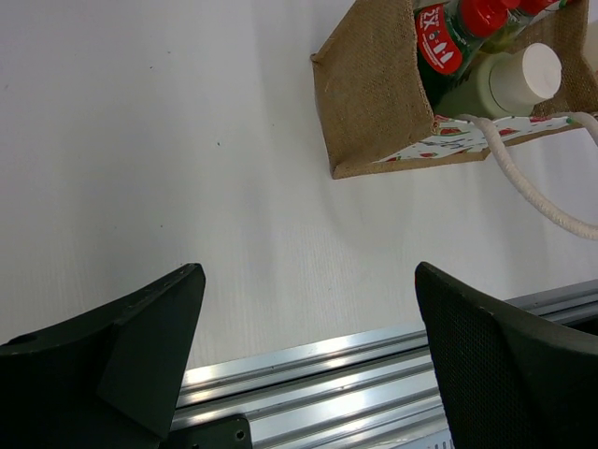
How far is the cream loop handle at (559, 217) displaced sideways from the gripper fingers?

Right: 17.5 centimetres.

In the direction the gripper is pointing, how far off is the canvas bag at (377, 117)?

19.1 centimetres.

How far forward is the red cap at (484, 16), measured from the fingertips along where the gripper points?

16.6 centimetres.

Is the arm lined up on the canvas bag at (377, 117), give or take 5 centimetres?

No.

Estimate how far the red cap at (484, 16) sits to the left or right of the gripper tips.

Right: 11.1 centimetres.

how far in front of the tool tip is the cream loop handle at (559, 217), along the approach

8.6 centimetres.

